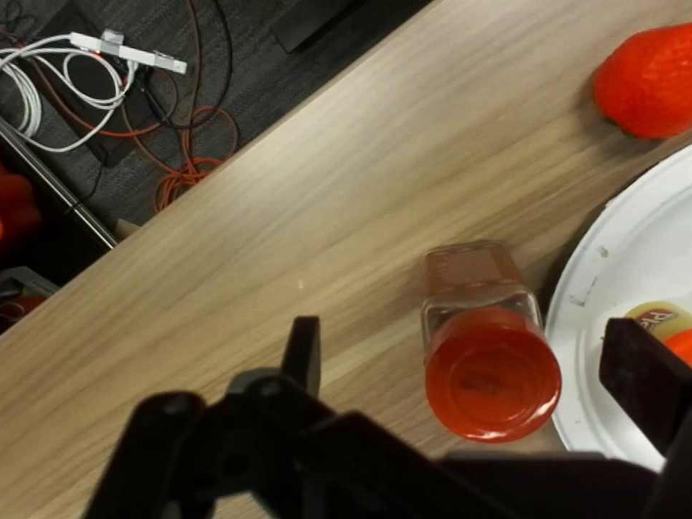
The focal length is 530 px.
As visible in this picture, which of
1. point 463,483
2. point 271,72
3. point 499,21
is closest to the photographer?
point 463,483

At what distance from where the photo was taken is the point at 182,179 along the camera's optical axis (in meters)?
1.410

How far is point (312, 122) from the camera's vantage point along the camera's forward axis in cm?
25.9

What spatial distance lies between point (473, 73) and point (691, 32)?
0.280 ft

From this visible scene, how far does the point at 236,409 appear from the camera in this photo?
0.114m

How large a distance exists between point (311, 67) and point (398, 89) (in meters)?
1.103

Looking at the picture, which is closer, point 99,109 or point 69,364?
point 69,364

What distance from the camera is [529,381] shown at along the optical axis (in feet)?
0.536

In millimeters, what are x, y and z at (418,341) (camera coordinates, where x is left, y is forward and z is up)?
(-39, 282, -44)

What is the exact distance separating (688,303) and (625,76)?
4.84 inches

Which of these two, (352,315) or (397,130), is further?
(352,315)

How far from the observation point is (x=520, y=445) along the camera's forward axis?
29.1cm

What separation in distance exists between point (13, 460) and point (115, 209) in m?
1.223

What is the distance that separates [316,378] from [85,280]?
21.3 cm

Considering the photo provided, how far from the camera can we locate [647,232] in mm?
247

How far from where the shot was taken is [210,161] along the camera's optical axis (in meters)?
1.385

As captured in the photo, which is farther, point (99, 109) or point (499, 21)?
point (99, 109)

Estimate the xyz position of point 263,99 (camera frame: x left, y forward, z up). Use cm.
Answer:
(20.4, 131.9, 39.6)

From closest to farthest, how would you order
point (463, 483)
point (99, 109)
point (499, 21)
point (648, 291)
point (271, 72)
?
point (463, 483)
point (499, 21)
point (648, 291)
point (271, 72)
point (99, 109)

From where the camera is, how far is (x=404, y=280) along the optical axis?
0.274 metres

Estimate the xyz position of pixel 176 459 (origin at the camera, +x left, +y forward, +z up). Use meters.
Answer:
(0.029, 0.093, -0.035)

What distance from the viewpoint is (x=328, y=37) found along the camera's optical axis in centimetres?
125.3
